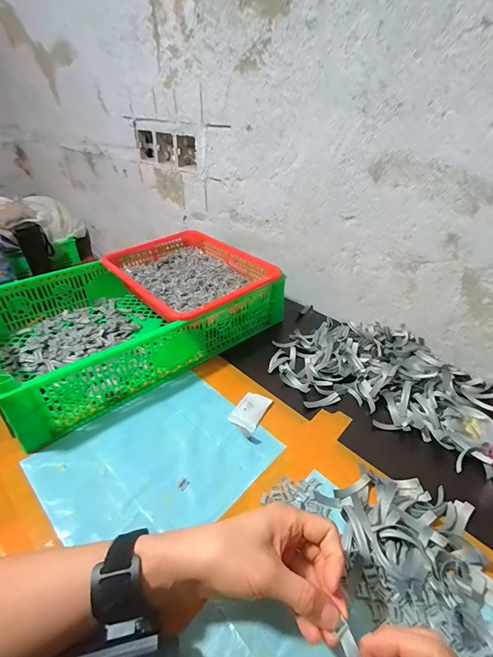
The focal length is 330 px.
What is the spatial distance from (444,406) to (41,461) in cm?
53.6

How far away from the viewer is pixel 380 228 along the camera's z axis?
54.5 cm

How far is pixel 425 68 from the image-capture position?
0.417m

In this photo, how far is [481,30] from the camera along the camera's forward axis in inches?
14.66

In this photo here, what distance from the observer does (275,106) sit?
0.578m

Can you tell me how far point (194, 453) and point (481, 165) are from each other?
0.515 meters

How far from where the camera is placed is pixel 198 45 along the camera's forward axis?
0.644m

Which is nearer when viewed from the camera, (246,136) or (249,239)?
(246,136)

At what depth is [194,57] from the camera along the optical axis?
2.180 feet

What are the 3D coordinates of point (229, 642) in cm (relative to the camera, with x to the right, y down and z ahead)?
(-1.4, 25.7, 26.8)

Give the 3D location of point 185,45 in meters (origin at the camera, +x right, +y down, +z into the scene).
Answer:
(-0.123, -0.574, 0.663)

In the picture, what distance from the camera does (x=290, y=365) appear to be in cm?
54.7

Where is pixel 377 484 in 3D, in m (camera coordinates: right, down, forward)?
(0.149, 0.177, 0.373)

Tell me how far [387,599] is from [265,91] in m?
0.726

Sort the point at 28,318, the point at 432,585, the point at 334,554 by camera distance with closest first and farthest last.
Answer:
the point at 334,554 → the point at 432,585 → the point at 28,318

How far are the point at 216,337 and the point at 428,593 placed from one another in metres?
0.412

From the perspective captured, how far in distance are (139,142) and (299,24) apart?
21.63 inches

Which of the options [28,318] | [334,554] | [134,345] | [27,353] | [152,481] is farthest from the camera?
[28,318]

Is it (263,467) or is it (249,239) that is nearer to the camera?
(263,467)

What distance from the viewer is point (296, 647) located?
10.51 inches

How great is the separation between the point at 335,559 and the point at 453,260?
0.435 metres

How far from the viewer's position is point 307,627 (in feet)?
0.791

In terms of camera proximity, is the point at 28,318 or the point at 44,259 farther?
the point at 44,259
